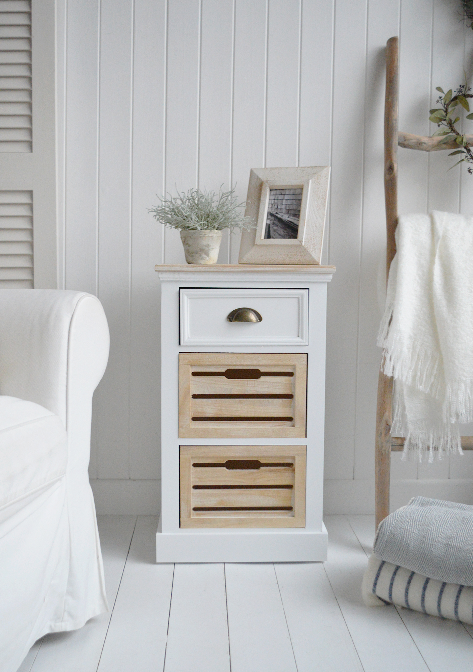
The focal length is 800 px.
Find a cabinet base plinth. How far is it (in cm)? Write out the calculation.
Pixel: (242, 545)
Opposite edges: (156, 547), (326, 545)
Size in the image = √((326 − 156)² + (547 − 545)²) = 170 px
Physical size ≈ 35.7 cm
Depth = focal length × physical size ÷ size in the image = 800 × 35.7 ÷ 170 = 168.0 cm
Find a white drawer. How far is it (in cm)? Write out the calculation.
Pixel: (226, 333)
Opposite edges: (180, 318), (307, 318)
Size in the image = 307 − 180 = 127 px
Physical size ≈ 26.1 cm
Depth = focal length × physical size ÷ size in the image = 800 × 26.1 ÷ 127 = 164.4 cm
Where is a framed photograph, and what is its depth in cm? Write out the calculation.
Pixel: (285, 215)
Opposite edges: (269, 263), (302, 168)
Size in the image = √((302 − 269)² + (263 − 168)²) = 101 px
Physical size ≈ 22.1 cm
Depth = focal length × physical size ÷ size in the image = 800 × 22.1 ÷ 101 = 175.0 cm
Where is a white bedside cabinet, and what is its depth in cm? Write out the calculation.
Pixel: (242, 414)
Opposite edges: (240, 561), (244, 265)
Size in the image = √((244 − 240)² + (561 − 265)²) = 296 px
Physical size ≈ 61.8 cm
Depth = focal length × physical size ÷ size in the image = 800 × 61.8 ÷ 296 = 167.0 cm
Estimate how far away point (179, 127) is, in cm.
187.3
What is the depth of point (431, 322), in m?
1.71
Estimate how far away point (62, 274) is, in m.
1.90
